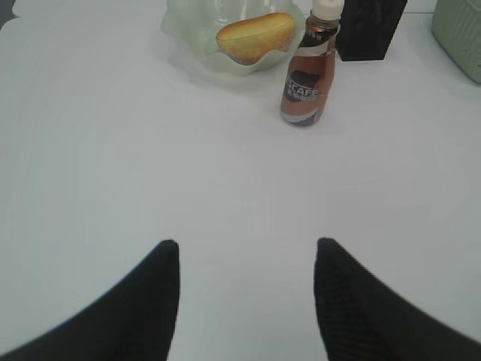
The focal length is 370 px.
Tell me how far the end effector's fingertips are from the coffee bottle. (Unit: millimeters) Tell me briefly.
The distance from the fingertips to the coffee bottle is 352 millimetres.
